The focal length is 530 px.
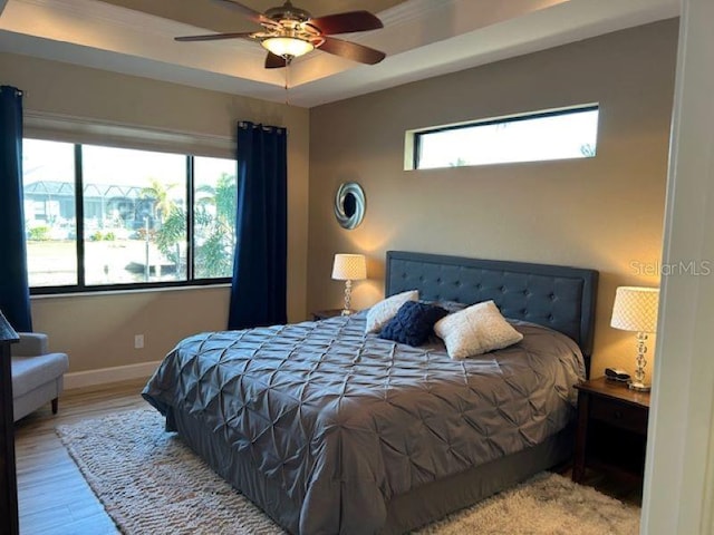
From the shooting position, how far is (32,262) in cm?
435

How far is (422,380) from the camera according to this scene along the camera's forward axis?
2.69 metres

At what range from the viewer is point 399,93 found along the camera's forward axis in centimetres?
476

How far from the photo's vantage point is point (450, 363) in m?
3.02

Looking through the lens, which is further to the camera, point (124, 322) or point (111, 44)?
point (124, 322)

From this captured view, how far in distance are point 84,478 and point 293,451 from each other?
147 cm

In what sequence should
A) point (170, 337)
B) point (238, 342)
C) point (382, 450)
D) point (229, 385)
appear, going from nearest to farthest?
point (382, 450) → point (229, 385) → point (238, 342) → point (170, 337)

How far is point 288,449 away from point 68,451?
179 centimetres

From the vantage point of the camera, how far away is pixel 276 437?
247cm

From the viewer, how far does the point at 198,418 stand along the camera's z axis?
311 cm

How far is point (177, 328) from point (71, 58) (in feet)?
8.18

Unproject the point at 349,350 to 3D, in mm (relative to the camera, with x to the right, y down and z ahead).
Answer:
(-45, 519, 3289)

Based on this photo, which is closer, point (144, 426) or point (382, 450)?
point (382, 450)

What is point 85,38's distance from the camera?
379 centimetres

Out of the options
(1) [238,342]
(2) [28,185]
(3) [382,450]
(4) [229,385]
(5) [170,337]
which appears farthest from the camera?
(5) [170,337]

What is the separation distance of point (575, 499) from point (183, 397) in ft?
7.57

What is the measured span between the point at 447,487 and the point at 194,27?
12.4ft

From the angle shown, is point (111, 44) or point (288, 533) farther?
point (111, 44)

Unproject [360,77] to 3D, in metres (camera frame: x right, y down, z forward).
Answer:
(0.03, -1.63, 4.52)

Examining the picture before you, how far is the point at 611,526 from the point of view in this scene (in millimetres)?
2607

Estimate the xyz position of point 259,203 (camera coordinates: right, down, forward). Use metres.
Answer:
(-0.99, -0.65, 5.35)

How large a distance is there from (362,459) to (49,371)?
8.71ft

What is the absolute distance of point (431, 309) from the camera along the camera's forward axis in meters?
3.62
